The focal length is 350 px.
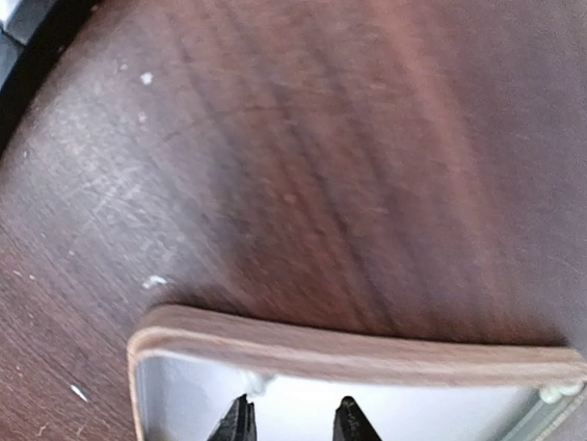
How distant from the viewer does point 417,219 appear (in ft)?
0.264

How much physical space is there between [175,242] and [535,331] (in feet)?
0.403

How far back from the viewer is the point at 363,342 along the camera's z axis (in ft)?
0.301

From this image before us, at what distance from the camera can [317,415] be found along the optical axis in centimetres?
11.0

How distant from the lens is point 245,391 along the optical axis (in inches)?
3.98

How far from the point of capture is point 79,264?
3.18 inches

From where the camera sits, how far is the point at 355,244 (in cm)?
8.2

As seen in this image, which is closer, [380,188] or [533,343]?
[380,188]

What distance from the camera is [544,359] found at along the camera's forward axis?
0.097m

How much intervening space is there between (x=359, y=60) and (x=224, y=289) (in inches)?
2.42

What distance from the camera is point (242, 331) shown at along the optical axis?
0.085 meters

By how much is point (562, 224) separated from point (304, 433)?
0.113 metres

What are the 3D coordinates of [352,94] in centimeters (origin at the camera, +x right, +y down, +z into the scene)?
(1.2, -2.6, 6.8)

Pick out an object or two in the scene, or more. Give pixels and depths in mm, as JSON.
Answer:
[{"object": "tray", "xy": [346, 345], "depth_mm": 89}]

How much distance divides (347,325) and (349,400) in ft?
0.070

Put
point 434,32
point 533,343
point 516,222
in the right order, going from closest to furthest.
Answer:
point 434,32
point 516,222
point 533,343

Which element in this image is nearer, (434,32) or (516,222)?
(434,32)

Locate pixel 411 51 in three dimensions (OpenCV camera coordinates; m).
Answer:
(0.024, -0.035, 0.064)
